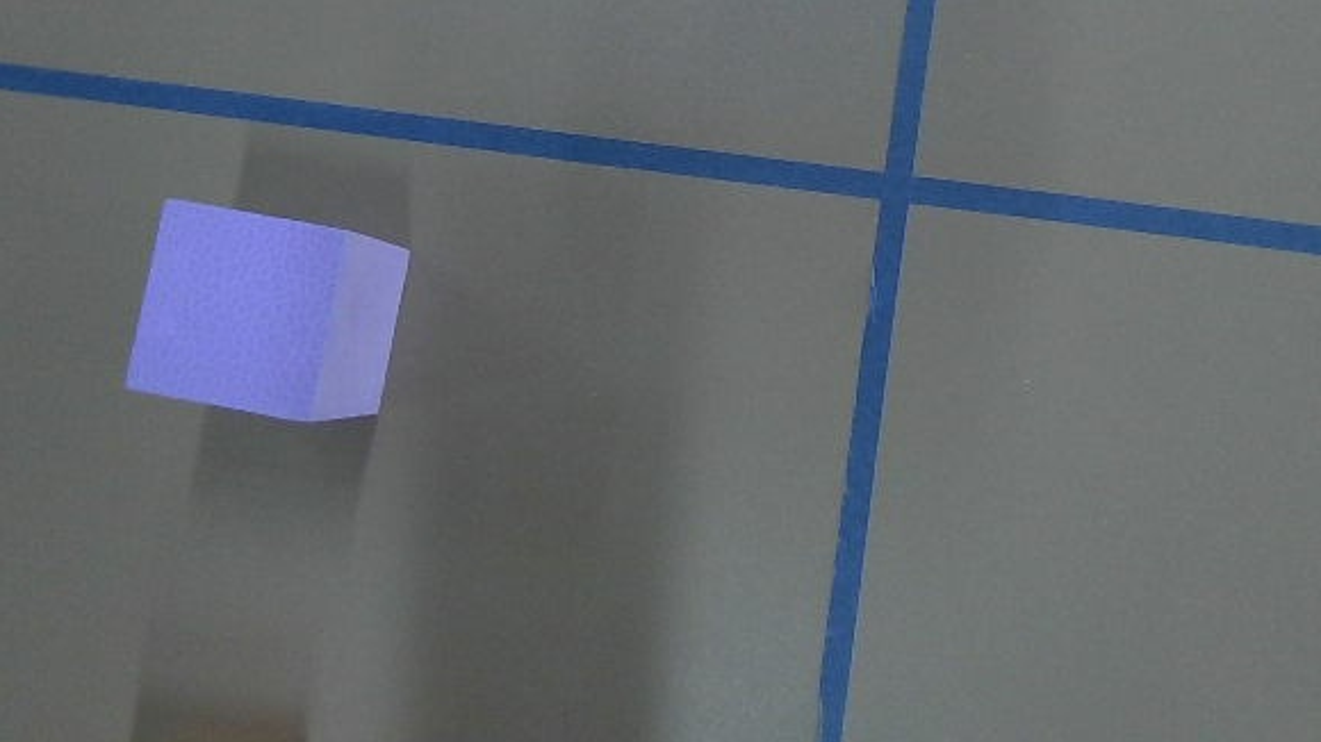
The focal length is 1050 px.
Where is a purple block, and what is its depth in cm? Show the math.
Location: (269, 312)
Opposite edges: (146, 291), (390, 340)
Apparent size = √((390 - 146)² + (340 - 291)²) = 249 px
Real size ≈ 7.9 cm
Depth = focal length × real size / apparent size = 1050 × 7.9 / 249 = 33.3 cm
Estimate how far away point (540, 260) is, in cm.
38.3
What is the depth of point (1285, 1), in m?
0.38
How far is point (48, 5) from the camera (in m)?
0.40
